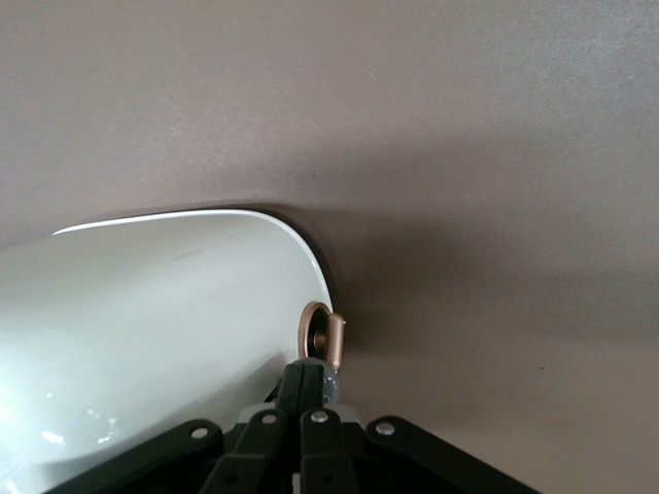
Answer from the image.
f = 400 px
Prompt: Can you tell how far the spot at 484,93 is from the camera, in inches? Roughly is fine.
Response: 7

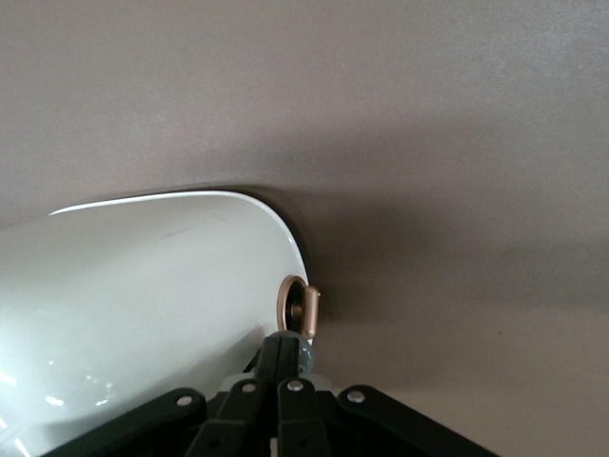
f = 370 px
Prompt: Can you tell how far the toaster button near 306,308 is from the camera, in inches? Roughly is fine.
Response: 8

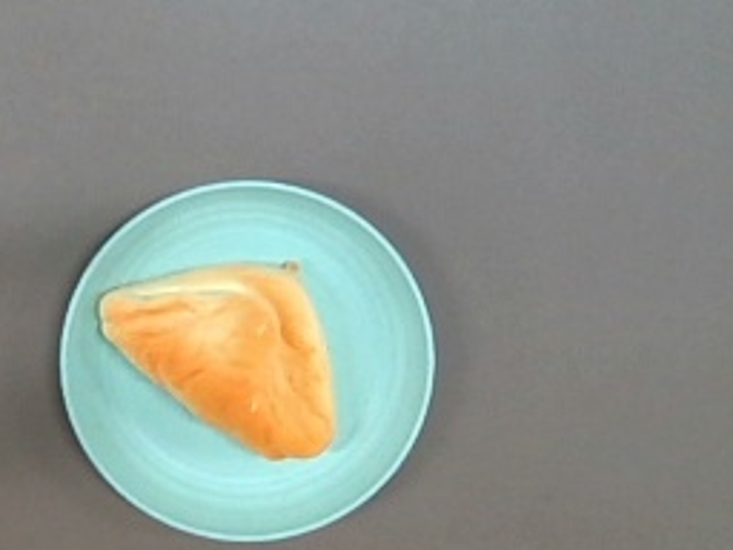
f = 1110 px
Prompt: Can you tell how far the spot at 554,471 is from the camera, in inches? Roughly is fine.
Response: 26

